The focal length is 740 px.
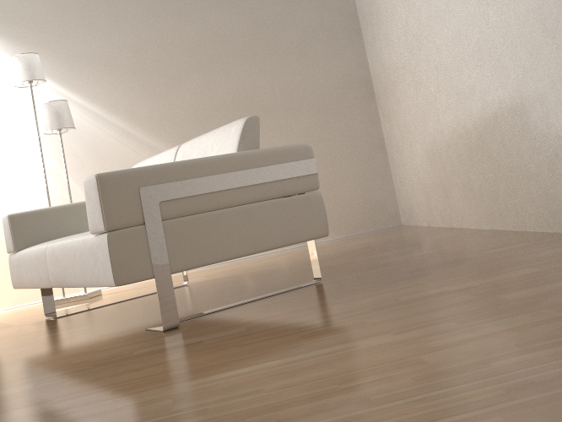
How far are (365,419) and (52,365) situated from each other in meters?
1.52

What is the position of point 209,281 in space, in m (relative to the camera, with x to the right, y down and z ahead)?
(-0.40, 0.39, 4.31)

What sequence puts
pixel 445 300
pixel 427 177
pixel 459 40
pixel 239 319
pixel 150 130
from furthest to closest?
pixel 150 130 → pixel 427 177 → pixel 459 40 → pixel 239 319 → pixel 445 300

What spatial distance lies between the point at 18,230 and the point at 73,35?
2.14 meters

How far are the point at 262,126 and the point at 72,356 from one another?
3374 mm

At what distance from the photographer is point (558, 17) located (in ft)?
8.74

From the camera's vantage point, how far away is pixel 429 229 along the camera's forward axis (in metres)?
4.72

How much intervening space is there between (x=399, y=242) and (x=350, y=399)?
117 inches

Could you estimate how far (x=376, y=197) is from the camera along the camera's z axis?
575cm

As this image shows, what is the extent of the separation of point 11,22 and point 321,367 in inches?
188

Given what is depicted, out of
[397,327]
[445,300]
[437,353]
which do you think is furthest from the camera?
[445,300]

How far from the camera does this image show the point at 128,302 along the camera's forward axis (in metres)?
4.06

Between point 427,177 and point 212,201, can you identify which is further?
point 427,177

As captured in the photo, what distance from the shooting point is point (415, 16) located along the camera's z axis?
4.34 m

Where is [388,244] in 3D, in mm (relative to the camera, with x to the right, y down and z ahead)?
(621, 188, 4283)

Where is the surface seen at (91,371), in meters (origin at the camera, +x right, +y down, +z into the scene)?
(-0.52, 0.44, 2.17)

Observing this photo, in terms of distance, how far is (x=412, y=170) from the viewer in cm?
516

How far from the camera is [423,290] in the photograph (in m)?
2.33

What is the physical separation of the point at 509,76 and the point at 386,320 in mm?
1695

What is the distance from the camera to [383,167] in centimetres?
575

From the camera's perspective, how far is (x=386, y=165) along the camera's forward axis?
576 cm

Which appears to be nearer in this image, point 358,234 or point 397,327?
point 397,327

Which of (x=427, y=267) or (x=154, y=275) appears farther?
(x=427, y=267)
